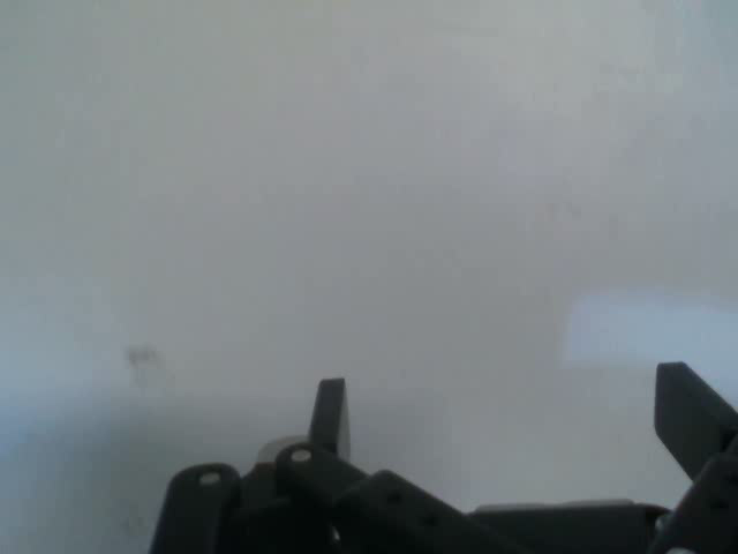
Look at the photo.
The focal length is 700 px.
### Straight-line distance, the spot at pixel (319, 252) to the spot at pixel (53, 189) (cm)?
about 12.3 centimetres

### The spot at pixel (319, 252) is how far from the camera (cm)?
about 32.6 centimetres

### Give the 3D distance separating the spot at pixel (432, 339) and the spot at pixel (213, 142). Report lengths in cm.
about 13.7 centimetres

### How far away does the spot at pixel (213, 142) sit from the point where this was shot (cm)?
about 31.9 centimetres

### What is the distance between the camera and the spot at pixel (396, 391) (cm)?
about 33.2 centimetres

### How far away does the spot at pixel (432, 339) sit from the point where this was shot (cm)?
about 33.2 centimetres

### From where this photo was taken, how far away is the spot at pixel (590, 157) (cm)?
about 32.9 centimetres

### Guess how far the spot at pixel (53, 189) is from the lens. Report lengths in cm.
about 31.7 centimetres

